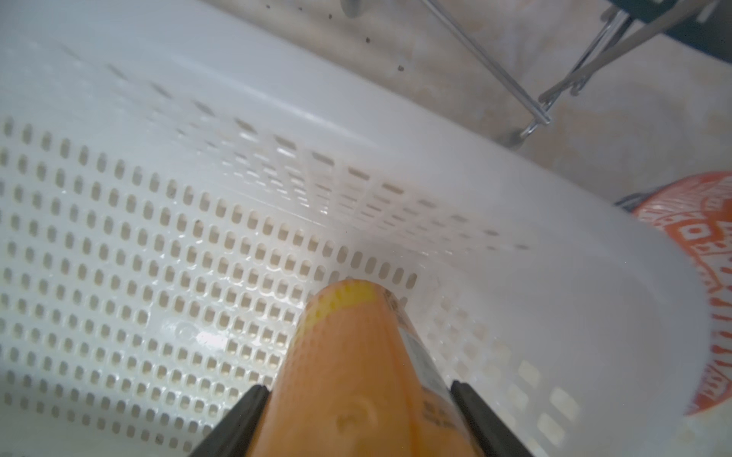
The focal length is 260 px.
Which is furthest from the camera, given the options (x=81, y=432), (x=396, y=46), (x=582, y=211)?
(x=81, y=432)

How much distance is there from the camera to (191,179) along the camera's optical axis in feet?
0.487

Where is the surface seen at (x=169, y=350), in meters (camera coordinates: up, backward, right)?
(-0.067, -0.167, -0.125)

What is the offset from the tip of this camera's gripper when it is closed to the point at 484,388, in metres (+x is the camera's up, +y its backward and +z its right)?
(-0.015, -0.026, 0.058)

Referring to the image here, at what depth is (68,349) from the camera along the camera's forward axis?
0.162 meters

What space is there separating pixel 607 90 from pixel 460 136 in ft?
0.543

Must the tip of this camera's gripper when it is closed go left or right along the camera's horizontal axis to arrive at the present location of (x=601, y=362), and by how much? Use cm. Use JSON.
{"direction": "right", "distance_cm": 7.6}

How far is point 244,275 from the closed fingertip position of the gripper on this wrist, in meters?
0.102

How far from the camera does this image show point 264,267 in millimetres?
159

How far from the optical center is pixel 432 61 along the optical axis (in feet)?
0.480

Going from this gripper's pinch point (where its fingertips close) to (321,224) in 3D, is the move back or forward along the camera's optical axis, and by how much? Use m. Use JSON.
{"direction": "forward", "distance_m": 0.061}

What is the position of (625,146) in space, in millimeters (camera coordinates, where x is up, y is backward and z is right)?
(55, -159, 164)

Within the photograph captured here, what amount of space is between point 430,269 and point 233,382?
149 millimetres

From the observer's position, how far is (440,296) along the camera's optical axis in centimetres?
16.1

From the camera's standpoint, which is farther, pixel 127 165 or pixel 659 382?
pixel 127 165

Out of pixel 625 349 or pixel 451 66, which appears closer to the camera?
pixel 625 349

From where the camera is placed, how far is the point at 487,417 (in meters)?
0.073

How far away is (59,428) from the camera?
17.2 cm

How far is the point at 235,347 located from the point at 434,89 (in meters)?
0.196

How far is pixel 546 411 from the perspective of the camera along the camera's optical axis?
9.6 cm

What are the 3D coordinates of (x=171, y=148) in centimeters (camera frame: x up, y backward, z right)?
(4.7, -14.1, -10.5)

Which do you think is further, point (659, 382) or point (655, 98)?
point (655, 98)

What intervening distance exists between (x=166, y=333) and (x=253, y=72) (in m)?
0.174

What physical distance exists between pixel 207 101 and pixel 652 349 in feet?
0.434

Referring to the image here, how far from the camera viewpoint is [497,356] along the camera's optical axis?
118 millimetres

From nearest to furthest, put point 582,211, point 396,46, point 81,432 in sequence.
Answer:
point 582,211
point 396,46
point 81,432

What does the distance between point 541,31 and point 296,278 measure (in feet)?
0.643
